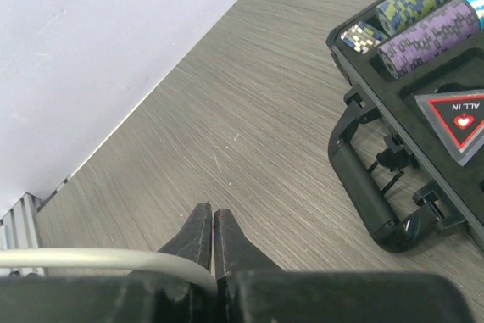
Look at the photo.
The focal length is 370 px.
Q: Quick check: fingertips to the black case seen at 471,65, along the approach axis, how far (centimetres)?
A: 17.1 cm
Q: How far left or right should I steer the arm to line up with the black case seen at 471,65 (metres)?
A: Right by 0.207 m
